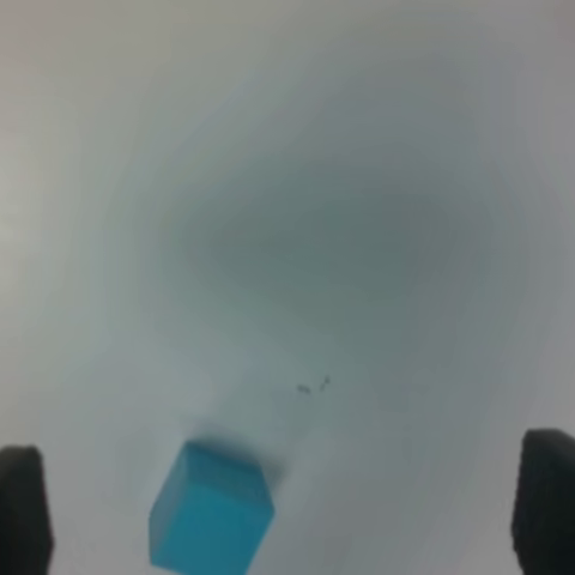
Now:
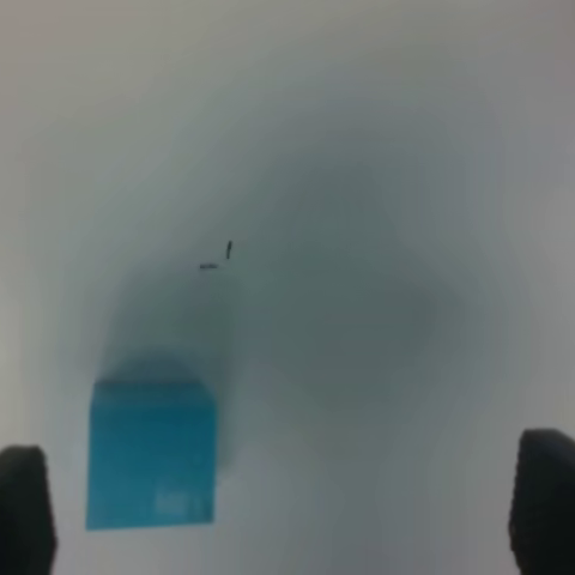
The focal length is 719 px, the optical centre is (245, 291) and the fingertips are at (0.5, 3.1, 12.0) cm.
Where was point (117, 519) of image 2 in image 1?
[175, 567]
